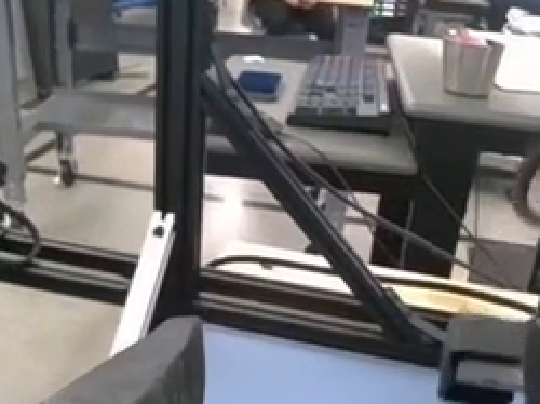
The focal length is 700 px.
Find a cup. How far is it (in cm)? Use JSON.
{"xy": [469, 61], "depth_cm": 96.1}
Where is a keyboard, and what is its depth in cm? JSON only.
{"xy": [346, 87], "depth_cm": 116.8}
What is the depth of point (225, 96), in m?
0.578
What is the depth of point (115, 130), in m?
2.691
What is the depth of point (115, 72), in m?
3.314
